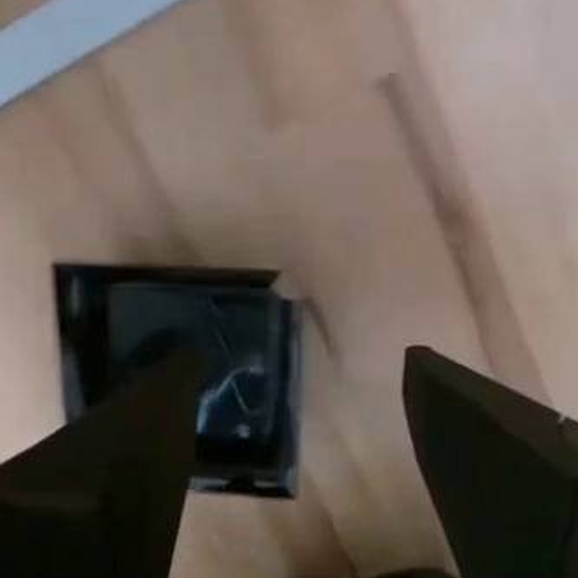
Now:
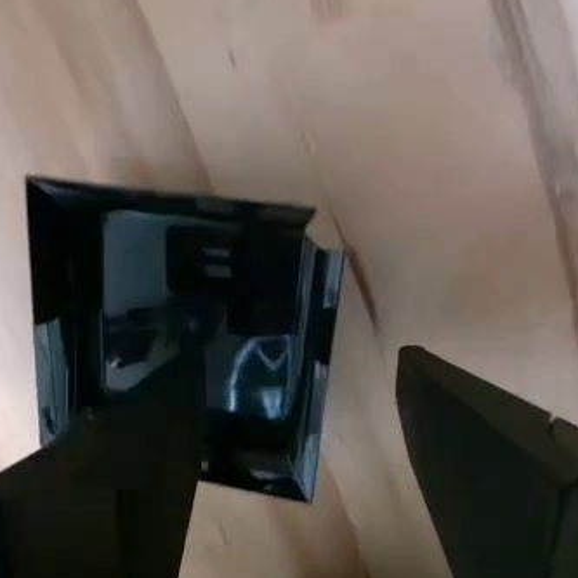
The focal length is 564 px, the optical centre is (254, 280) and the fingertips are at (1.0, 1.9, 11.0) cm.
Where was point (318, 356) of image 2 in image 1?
[290, 384]
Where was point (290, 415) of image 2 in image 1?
[273, 432]
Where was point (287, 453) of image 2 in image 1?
[272, 459]
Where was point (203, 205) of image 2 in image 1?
[190, 274]
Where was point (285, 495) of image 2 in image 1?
[272, 495]
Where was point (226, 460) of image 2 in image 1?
[220, 474]
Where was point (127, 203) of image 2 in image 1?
[129, 276]
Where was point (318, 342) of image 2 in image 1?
[290, 373]
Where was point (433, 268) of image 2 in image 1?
[370, 304]
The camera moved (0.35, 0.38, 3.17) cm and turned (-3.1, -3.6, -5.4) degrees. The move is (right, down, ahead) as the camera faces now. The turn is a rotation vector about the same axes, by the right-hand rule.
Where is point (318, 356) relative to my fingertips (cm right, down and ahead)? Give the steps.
Match in image 1: (290, 384)
Lens distortion: small
With the camera's turn undone = (290, 384) rotated by (3.1, 3.6, 5.4) degrees = (317, 358)
Shift in y = 358 − 356 = 2 px, too small to triangulate
Estimated depth ≈ 10.9 cm
Right of the camera = (x − centre x) × depth ÷ focal length = (318 − 254) × 10.9 ÷ 564 = 1.2 cm
Down from the camera = (y − centre y) × depth ÷ focal length = (356 − 280) × 10.9 ÷ 564 = 1.5 cm
From the fingertips = (right, down, depth) − fingertips = (1.2, 1.5, 10.9) − (1.0, 1.9, 11.0) = (0.2, -0.4, -0.1) cm
Between the fingers? yes
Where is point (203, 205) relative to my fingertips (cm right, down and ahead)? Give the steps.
Match in image 1: (190, 274)
Lens distortion: small
With the camera's turn undone = (190, 274) rotated by (3.1, 3.6, 5.4) degrees = (228, 239)
Shift in y = 239 − 205 = 34 px
Pixels from centre = 239 − 280 = -41 px
Depth = (focal length × move down − pixels from centre × move ahead) ÷ shift = (564 × 0.38 − (-41) × 3.17) ÷ 34 = (214.32 − (-129.97)) ÷ 34 = 344.29 ÷ 34 = 10.1 cm
Right of the camera = (x − centre x) × depth ÷ focal length = (203 − 254) × 10.1 ÷ 564 = -0.9 cm
Down from the camera = (y − centre y) × depth ÷ focal length = (205 − 280) × 10.1 ÷ 564 = -1.3 cm
From the fingertips = (right, down, depth) − fingertips = (-0.9, -1.3, 10.1) − (1.0, 1.9, 11.0) = (-1.9, -3.2, -0.9) cm
Between the fingers? no
